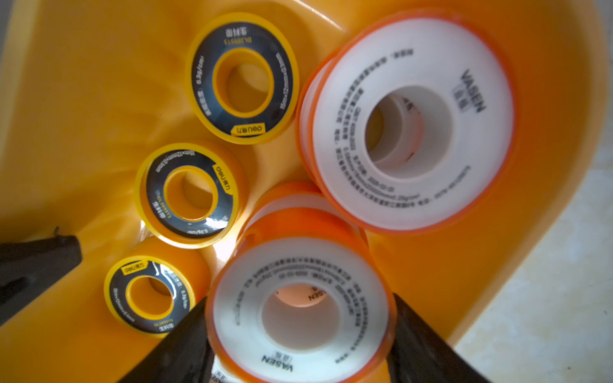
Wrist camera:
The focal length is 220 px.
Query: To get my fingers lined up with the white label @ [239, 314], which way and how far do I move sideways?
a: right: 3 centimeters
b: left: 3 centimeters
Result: b
